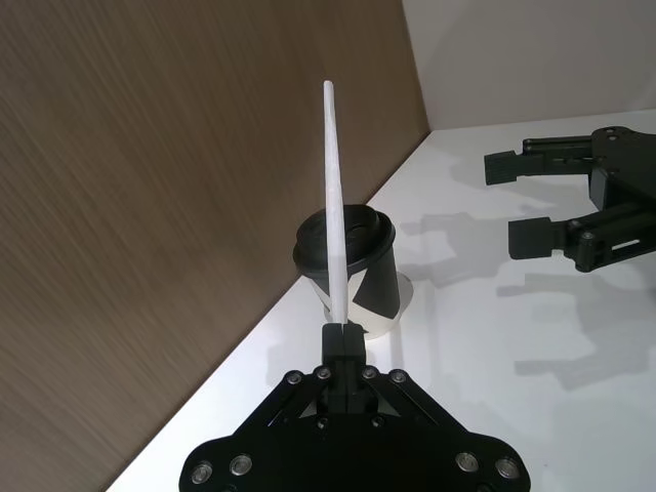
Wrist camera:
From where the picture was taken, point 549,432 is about 10.1 inches away.
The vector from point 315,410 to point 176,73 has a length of 12.8 inches.
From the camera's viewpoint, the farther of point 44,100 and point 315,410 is point 44,100.
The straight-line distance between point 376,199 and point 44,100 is 16.7 inches.
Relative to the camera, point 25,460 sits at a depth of 11.4 inches.
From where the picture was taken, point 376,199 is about 23.7 inches away.
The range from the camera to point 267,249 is 18.1 inches.
